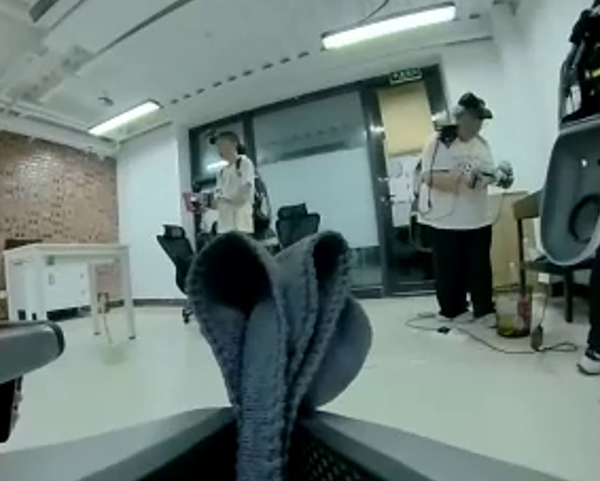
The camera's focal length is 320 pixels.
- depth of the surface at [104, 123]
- 3543 mm
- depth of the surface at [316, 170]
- 3966 mm
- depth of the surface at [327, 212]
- 3907 mm
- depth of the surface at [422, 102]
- 3506 mm
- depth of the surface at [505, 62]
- 2713 mm
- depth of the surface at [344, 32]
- 2535 mm
